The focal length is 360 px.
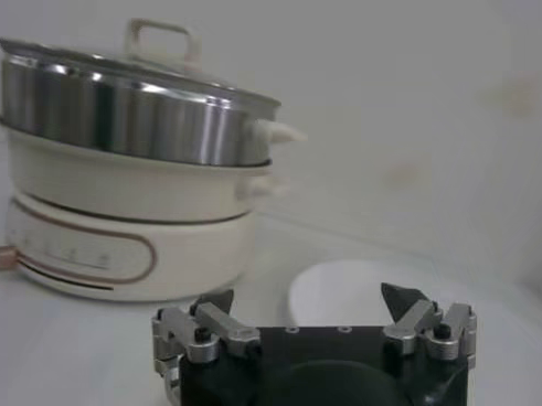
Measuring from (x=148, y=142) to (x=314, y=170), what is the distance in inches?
17.87

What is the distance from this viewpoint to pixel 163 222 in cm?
34.9

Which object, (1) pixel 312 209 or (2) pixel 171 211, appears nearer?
(2) pixel 171 211

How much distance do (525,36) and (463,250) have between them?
0.39 m

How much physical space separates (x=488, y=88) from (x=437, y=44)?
0.12 metres

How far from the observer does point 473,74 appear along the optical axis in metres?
0.62

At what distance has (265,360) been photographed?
145mm

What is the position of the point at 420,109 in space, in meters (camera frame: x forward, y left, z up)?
(0.656, -0.275, 0.172)

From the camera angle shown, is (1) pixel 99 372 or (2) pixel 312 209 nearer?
(1) pixel 99 372

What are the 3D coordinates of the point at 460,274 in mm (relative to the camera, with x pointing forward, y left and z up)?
(634, -344, -129)

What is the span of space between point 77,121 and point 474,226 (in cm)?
65.9

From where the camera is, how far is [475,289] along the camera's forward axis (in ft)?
1.88

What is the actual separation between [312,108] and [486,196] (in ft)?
1.20

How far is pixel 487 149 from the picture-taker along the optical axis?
0.64 meters

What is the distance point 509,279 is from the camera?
2.162 feet

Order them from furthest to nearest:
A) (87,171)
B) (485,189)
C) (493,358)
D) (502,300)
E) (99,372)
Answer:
(485,189)
(502,300)
(493,358)
(87,171)
(99,372)

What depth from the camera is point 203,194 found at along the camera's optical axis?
0.36m

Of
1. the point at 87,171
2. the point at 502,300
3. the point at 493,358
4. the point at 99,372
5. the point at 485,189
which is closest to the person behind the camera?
the point at 99,372

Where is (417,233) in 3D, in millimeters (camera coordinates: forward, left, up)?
(692, -287, -59)

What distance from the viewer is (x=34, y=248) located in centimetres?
35.7

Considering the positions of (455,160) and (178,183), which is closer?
(178,183)

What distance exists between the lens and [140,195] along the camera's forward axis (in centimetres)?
33.2

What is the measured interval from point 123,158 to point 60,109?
62 mm
